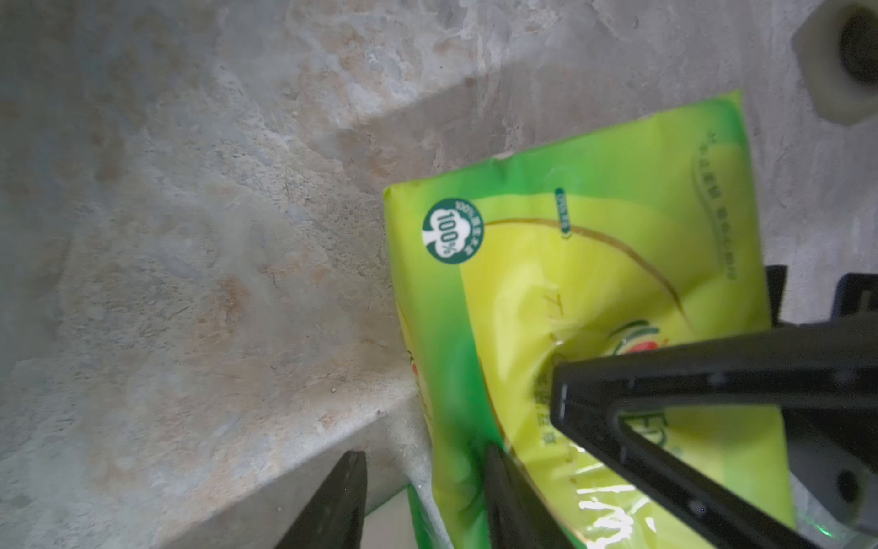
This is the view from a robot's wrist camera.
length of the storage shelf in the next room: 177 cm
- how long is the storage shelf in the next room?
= 177 cm long
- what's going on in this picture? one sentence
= a black gripper is reaching around a shiny green and yellow packet with printed writing on it, lying on a worn grey surface.
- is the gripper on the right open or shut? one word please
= open
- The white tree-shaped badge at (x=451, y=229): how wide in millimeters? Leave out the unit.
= 18
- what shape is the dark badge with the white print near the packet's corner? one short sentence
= it's round.
